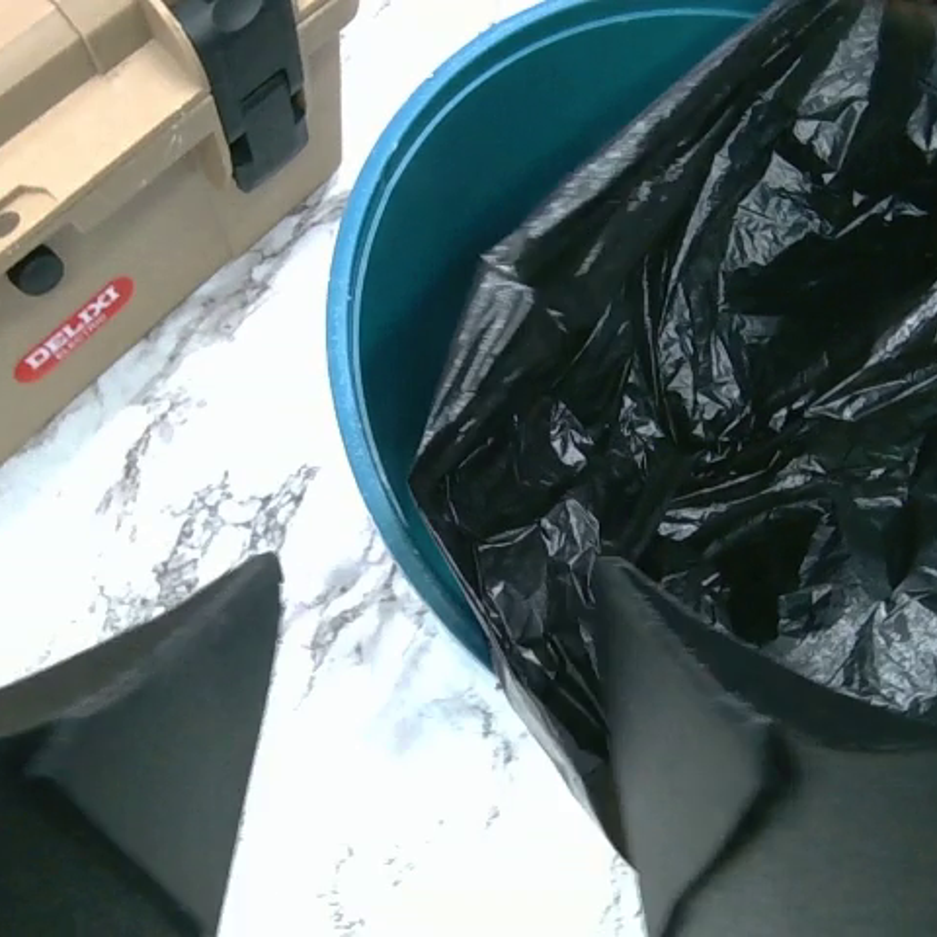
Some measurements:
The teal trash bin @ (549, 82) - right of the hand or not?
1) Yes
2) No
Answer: 1
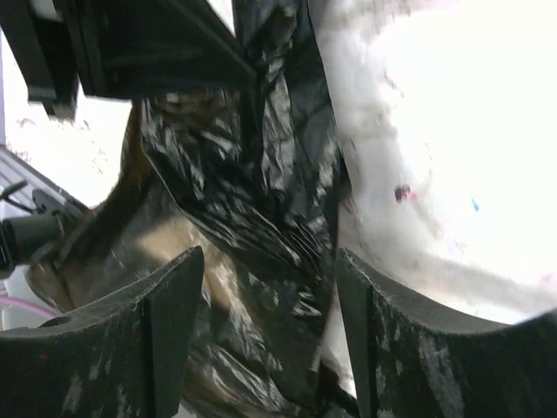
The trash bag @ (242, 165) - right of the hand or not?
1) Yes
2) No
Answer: 2
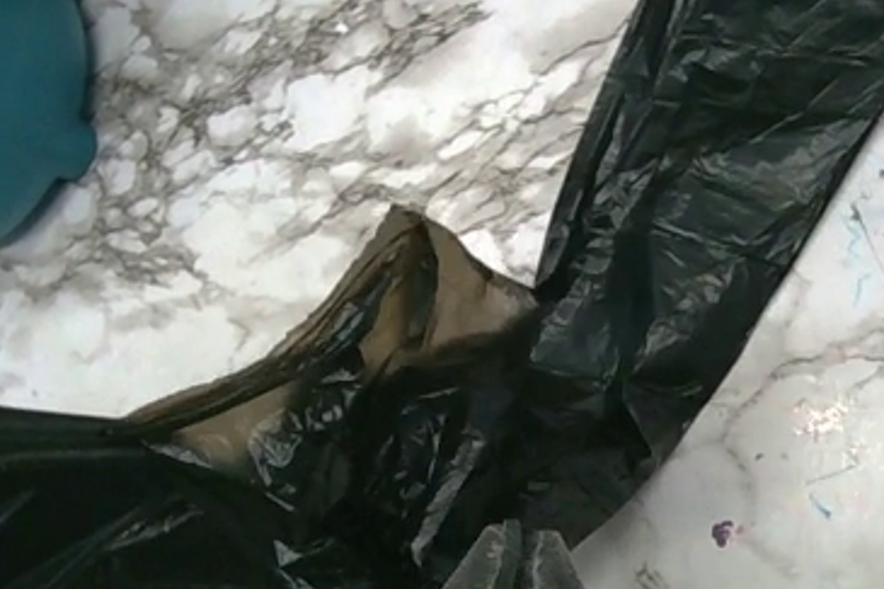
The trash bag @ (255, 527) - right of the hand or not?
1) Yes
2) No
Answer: 2
